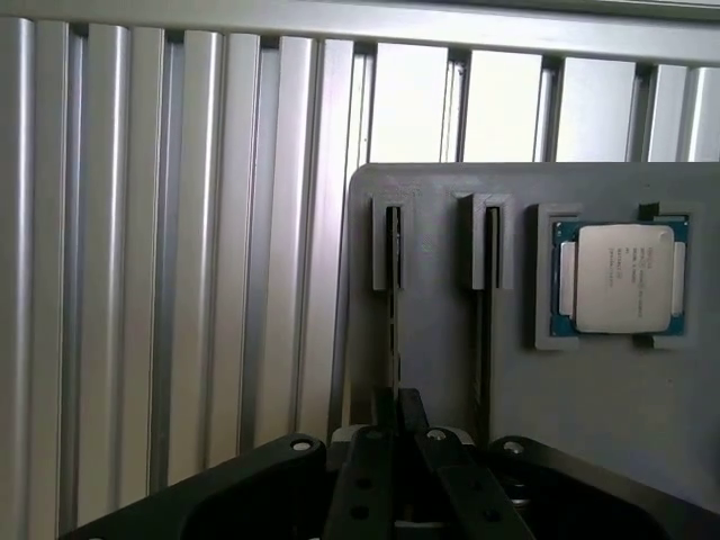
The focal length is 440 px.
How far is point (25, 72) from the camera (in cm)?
18.5
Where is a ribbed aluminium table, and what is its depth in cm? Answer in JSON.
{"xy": [170, 282], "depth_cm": 19.3}
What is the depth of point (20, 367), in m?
0.193
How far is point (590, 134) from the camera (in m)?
0.186
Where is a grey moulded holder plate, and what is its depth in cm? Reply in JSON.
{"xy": [440, 338], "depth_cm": 18.5}
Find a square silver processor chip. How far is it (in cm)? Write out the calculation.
Pixel: (618, 276)
Edge pixels: (625, 333), (630, 224)
Size in the image = √((630 − 625)² + (333 − 224)²) = 109 px
Real size ≈ 4.2 cm
Depth = focal length × real size ÷ size in the image = 440 × 4.2 ÷ 109 = 17.0 cm
